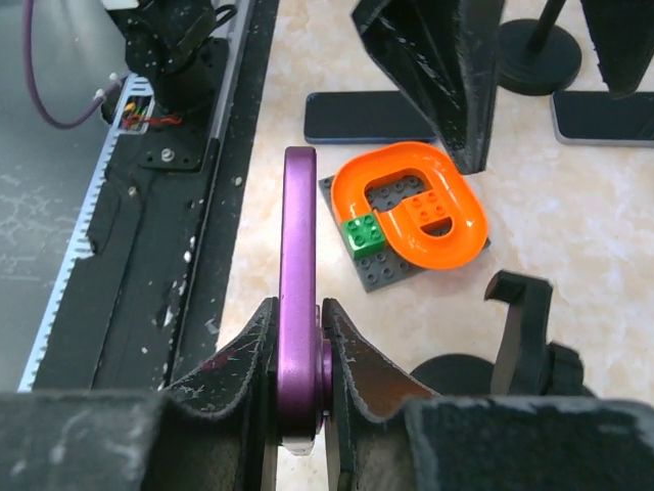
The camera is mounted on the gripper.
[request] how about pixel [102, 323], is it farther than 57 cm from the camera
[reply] No.
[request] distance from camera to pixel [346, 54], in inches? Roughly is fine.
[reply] 21 in.
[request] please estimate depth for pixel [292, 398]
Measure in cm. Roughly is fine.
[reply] 8 cm.
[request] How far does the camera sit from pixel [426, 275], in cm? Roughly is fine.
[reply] 42 cm.
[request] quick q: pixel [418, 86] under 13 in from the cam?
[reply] Yes.
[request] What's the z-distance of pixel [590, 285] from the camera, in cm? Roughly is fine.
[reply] 41 cm.
